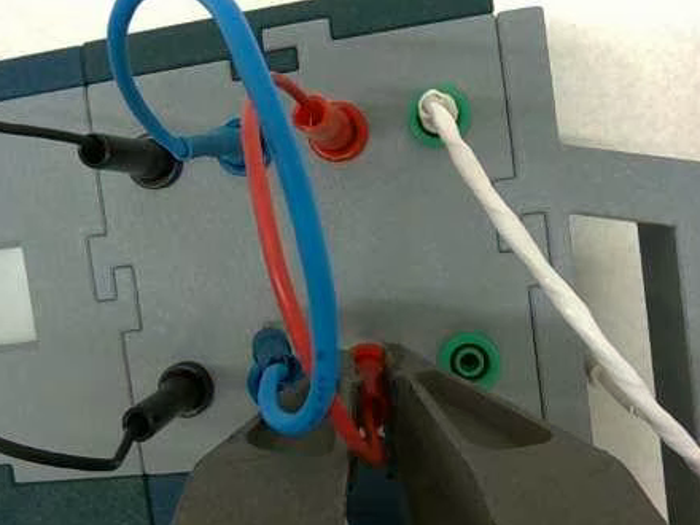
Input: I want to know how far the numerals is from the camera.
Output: no numerals in this image
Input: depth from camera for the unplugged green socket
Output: ~16.1 centimetres
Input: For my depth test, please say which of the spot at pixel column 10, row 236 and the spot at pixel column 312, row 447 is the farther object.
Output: the spot at pixel column 10, row 236
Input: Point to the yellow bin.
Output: not in the image
